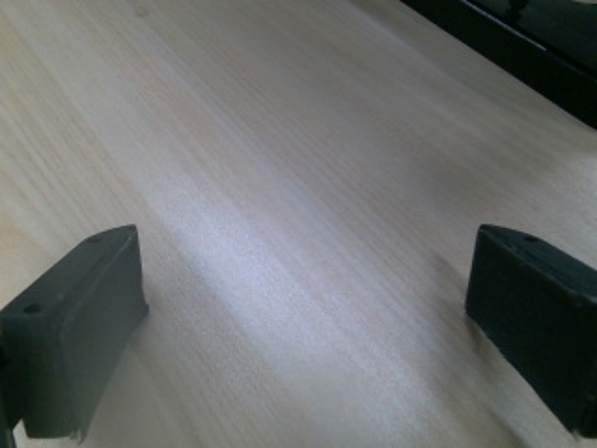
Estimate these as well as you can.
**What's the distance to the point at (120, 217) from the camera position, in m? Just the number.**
0.111

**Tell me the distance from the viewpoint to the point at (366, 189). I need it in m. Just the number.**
0.119

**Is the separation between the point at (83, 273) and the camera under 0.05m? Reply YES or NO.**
NO

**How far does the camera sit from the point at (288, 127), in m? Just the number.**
0.130

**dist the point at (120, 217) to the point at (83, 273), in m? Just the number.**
0.051

